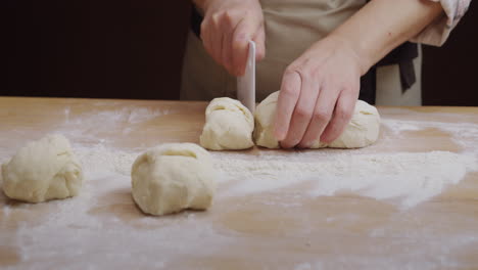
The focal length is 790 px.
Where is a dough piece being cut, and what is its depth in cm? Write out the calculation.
Pixel: (347, 139)
Endpoints: (255, 123), (379, 129)
Size in the image = sqrt((379 - 255)^2 + (129 - 123)^2) = 124 px
Physical size ≈ 17.5 cm
Depth = focal length * physical size / size in the image = 790 * 17.5 / 124 = 111.5 cm
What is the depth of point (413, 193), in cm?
99.0
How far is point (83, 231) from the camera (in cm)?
91.0
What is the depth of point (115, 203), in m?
0.971
